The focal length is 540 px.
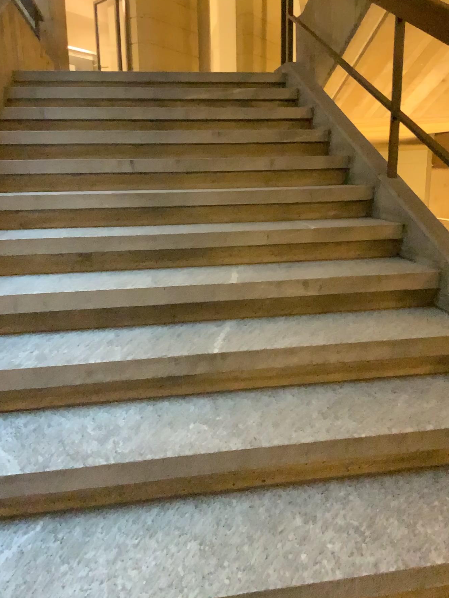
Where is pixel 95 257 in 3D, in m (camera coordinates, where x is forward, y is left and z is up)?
(2.23, 0.53, 0.17)

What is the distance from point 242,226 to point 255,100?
1733mm

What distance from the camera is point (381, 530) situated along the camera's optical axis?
132cm

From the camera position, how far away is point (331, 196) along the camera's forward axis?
2.63m

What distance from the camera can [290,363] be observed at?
1750mm

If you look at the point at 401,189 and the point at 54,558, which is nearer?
the point at 54,558

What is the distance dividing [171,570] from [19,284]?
1.16m

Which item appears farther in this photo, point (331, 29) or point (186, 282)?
point (331, 29)

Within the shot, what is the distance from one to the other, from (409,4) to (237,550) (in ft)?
7.33

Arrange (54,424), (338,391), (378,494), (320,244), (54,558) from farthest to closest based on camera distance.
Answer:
(320,244)
(338,391)
(54,424)
(378,494)
(54,558)

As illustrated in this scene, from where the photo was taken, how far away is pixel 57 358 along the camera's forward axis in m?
1.69

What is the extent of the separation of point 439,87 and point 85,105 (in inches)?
100

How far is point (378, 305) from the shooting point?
6.96ft

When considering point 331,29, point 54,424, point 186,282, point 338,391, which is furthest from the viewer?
point 331,29

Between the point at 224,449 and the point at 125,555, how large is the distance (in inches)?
13.7

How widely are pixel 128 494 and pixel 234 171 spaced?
6.33 ft

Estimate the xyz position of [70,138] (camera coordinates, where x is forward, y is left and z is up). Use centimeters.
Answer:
(306, 88, 92)

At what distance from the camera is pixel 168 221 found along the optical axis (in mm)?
2493

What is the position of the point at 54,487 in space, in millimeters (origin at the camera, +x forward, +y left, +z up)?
(1401, 438, -488)

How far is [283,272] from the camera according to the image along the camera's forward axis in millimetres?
2159

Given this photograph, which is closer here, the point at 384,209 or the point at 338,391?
the point at 338,391

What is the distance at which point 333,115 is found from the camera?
3.27 m

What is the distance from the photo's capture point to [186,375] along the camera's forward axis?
1.72 meters
